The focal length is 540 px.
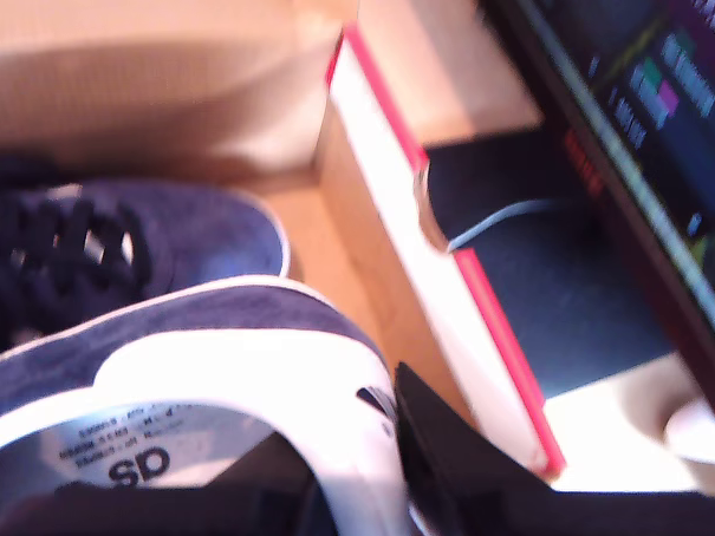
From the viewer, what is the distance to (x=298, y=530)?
0.246 feet

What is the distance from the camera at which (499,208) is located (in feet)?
1.117

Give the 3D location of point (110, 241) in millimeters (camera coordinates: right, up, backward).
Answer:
(-115, 12, -253)

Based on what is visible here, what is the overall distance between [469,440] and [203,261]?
0.202m

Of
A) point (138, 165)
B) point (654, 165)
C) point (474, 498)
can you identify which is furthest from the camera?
point (138, 165)

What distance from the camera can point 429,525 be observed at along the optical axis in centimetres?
9.3

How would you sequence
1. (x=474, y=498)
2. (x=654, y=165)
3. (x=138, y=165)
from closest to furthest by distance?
(x=474, y=498) → (x=654, y=165) → (x=138, y=165)

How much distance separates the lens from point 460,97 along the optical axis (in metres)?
0.408

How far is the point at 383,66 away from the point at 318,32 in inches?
5.88

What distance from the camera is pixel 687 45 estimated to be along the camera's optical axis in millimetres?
197

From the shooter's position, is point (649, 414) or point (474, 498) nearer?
point (474, 498)

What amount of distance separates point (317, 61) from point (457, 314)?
15.0 cm

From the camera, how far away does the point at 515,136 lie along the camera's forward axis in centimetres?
37.7

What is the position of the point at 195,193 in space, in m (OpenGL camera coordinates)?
(-0.084, 0.039, -0.279)

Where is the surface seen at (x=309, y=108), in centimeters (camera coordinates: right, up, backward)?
(-2.7, 9.1, -30.4)

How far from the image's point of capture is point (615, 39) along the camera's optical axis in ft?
0.742

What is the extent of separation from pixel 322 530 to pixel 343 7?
0.830ft

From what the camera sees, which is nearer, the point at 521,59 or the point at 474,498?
the point at 474,498

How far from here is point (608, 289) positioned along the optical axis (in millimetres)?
356

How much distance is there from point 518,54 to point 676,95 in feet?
0.303

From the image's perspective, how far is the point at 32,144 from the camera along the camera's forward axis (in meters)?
0.253

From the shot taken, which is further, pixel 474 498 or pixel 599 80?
pixel 599 80

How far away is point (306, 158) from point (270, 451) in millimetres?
275
